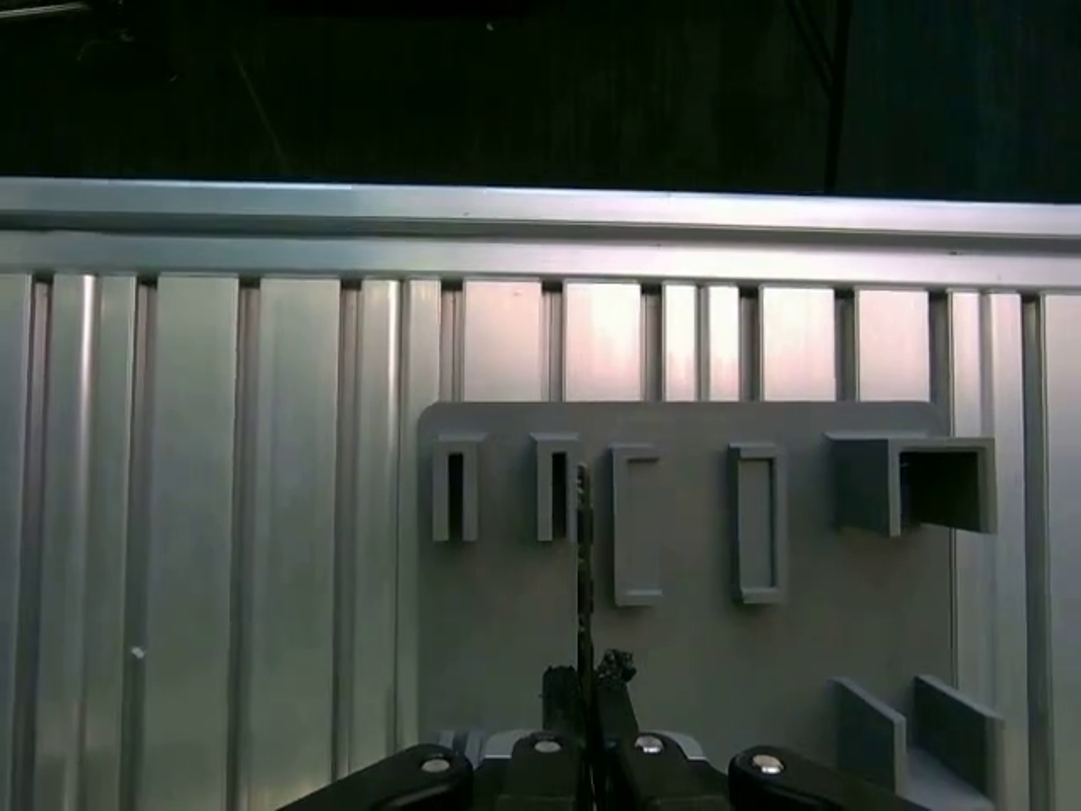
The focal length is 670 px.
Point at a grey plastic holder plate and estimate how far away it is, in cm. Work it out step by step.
Location: (740, 600)
Edges: (421, 582), (950, 582)
Apparent span = 950 - 421 = 529 px
Actual span ≈ 20.6 cm
Distance = focal length * actual span / apparent span = 670 * 20.6 / 529 = 26.1 cm
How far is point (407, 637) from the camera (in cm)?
25.6
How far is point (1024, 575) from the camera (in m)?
0.268
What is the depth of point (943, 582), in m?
0.261
